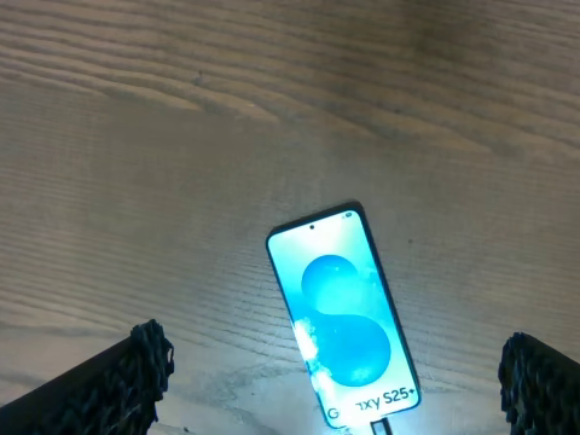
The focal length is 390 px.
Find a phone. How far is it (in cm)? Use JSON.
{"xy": [326, 266], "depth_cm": 29.0}
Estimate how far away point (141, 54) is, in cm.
29.8
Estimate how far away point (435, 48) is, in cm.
29.0
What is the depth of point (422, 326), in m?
0.298
